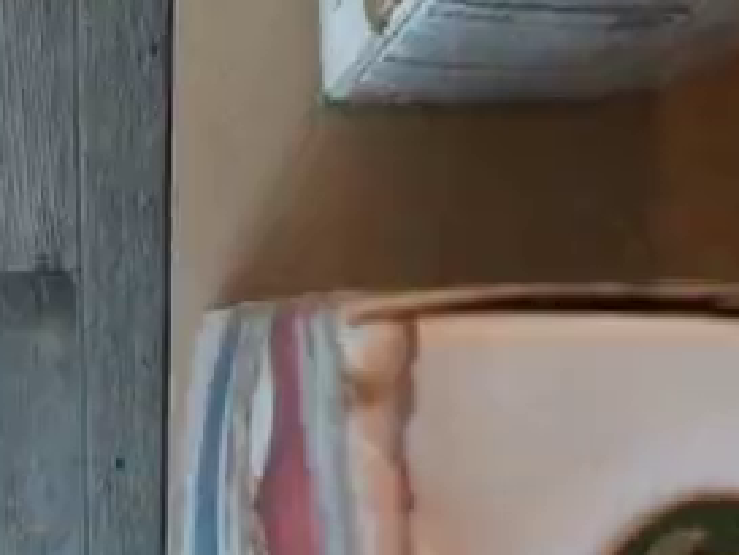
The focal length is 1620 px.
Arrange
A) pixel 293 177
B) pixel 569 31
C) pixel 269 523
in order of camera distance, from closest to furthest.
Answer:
pixel 269 523, pixel 569 31, pixel 293 177

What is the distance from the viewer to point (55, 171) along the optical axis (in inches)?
15.29

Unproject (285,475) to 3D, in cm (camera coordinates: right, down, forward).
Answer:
(-0.8, 1.9, 15.9)

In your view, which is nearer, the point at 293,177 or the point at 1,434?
the point at 293,177

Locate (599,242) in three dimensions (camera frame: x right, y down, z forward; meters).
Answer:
(0.044, -0.007, 0.319)

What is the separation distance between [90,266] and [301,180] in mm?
93

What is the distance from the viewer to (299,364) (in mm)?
142

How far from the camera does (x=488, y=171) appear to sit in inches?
12.46

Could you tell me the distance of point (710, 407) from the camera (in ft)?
0.382

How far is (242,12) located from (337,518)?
0.660 feet

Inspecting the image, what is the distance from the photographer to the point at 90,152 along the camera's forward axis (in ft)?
1.278

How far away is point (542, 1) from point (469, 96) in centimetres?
9.3

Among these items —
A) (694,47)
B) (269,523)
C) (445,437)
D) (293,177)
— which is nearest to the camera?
(445,437)

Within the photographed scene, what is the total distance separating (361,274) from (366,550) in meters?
0.200

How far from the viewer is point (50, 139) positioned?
0.389m

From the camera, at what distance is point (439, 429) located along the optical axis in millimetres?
113

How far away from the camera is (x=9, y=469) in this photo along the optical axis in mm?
385

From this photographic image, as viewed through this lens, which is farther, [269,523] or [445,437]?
[269,523]

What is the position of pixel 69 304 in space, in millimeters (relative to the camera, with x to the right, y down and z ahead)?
(-72, 7, 387)

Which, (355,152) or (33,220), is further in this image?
(33,220)

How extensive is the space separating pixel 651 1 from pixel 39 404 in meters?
0.223

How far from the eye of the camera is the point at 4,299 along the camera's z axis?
1.267 ft

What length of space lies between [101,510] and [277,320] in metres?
0.238
